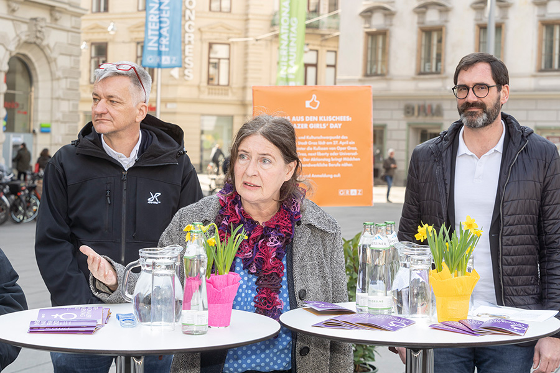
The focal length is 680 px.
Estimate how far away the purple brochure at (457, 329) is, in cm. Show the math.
Endpoints: (429, 325), (479, 334)
Physical size ≈ 19.4 cm
Size in pixels = √((479 - 429)² + (334 - 325)²) = 51 px
Distance = focal length × physical size / size in pixels = 680 × 19.4 / 51 = 258.7 cm
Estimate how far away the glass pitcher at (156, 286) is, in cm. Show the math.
Endpoints: (152, 248), (153, 325)
Physical size ≈ 28.2 cm
Size in pixels = √((153 - 152)² + (325 - 248)²) = 77 px
Distance = focal length × physical size / size in pixels = 680 × 28.2 / 77 = 249.0 cm
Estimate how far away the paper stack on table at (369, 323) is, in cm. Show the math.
Endpoints: (326, 319), (413, 323)
Physical size ≈ 33.3 cm
Size in pixels = √((413 - 326)² + (323 - 319)²) = 87 px
Distance = focal length × physical size / size in pixels = 680 × 33.3 / 87 = 260.3 cm
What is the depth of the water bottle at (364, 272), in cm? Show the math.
Endpoints: (368, 221), (359, 312)
Physical size ≈ 39.6 cm
Size in pixels = √((368 - 359)² + (312 - 221)²) = 91 px
Distance = focal length × physical size / size in pixels = 680 × 39.6 / 91 = 295.9 cm
